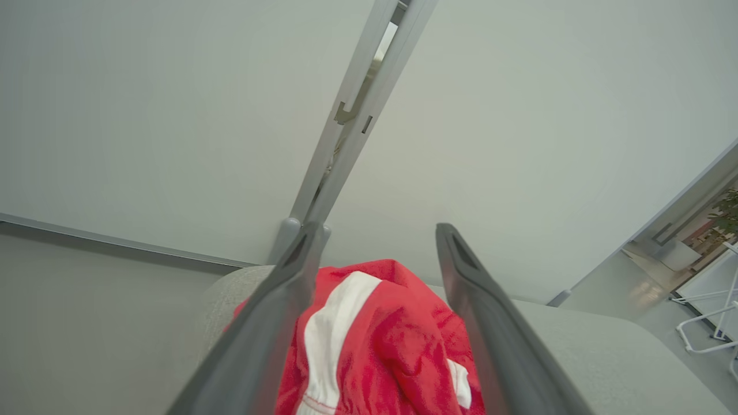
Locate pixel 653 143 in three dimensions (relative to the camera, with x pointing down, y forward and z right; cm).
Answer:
(-21.0, 65.9, 70.0)

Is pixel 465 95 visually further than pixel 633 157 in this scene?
No

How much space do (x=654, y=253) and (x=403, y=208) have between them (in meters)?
3.95

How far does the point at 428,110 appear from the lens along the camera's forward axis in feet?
1.75

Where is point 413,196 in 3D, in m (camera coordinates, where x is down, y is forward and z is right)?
(-0.075, 0.647, 0.101)

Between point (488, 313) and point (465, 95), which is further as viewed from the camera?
point (465, 95)

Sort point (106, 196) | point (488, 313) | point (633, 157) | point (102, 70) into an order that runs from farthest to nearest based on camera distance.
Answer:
point (633, 157)
point (106, 196)
point (102, 70)
point (488, 313)

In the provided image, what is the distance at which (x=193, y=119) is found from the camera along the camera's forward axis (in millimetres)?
476

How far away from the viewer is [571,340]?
51.3cm

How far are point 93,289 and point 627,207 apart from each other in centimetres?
134.6

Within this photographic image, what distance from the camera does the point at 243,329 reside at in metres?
0.07

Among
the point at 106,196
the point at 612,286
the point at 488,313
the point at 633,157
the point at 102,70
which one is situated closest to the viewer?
the point at 488,313

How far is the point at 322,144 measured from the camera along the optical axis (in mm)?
544

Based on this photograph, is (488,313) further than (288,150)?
No

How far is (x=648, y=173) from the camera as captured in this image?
717 mm

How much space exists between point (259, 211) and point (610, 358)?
0.76 m

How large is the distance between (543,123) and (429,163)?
256 millimetres

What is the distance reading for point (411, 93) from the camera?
0.51m

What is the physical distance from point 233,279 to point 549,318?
57.6 centimetres

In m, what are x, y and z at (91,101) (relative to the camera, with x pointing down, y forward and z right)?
(-0.207, 0.430, -0.450)

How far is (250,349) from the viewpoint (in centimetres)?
6.4

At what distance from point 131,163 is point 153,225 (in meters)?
0.14

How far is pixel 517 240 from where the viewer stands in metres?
0.79
